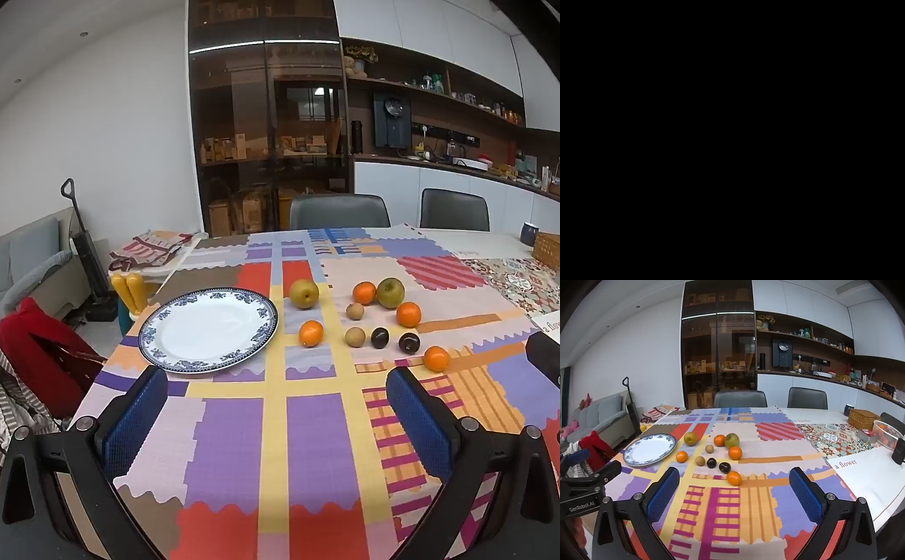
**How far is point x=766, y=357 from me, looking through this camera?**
roughly 154.7 cm

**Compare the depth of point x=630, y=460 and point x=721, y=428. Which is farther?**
point x=721, y=428

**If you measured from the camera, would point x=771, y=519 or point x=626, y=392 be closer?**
point x=771, y=519

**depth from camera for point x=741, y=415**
roughly 73.2 cm

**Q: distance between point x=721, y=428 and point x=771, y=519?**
roughly 43.9 cm

